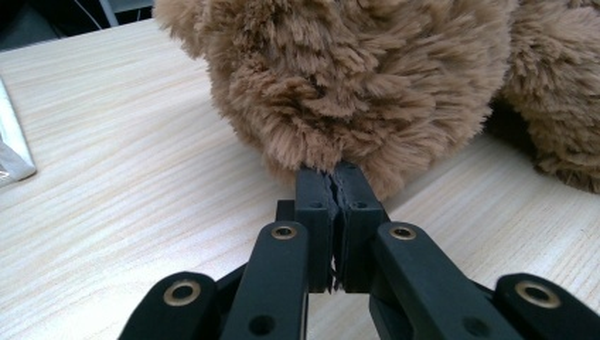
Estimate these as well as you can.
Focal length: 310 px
[request] nearer the camera? the spot at pixel [126, 112] or the spot at pixel [296, 34]
[reply] spot at pixel [296, 34]
[request] Which one is deeper in the image, the spot at pixel [423, 102] or the spot at pixel [50, 242]?
[reply] spot at pixel [50, 242]
[request] Give me the range from the camera to the spot at pixel [488, 125]. (Unit: cm) Number only.
[reply] 19.9
[request] Looking at this photo, what's the depth of the spot at pixel [531, 34]? (Unit: cm) Number only.
[reply] 14.1
